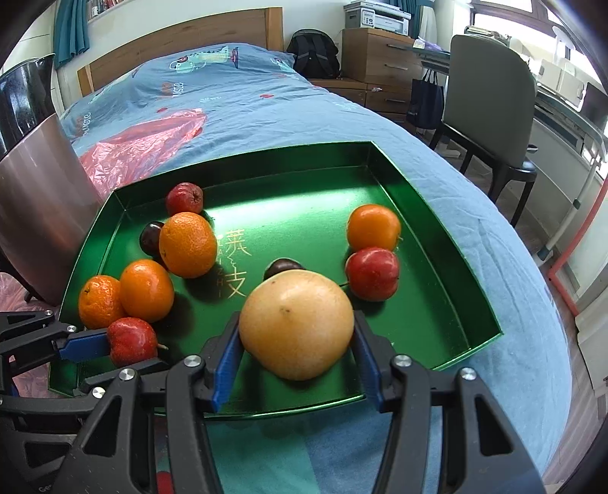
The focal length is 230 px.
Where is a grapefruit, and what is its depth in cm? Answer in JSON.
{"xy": [297, 324], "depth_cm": 8.6}
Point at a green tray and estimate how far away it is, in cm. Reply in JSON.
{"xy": [445, 238], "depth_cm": 14.0}
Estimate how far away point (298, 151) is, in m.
0.221
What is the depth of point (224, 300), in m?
0.149
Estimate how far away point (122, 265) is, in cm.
17.2
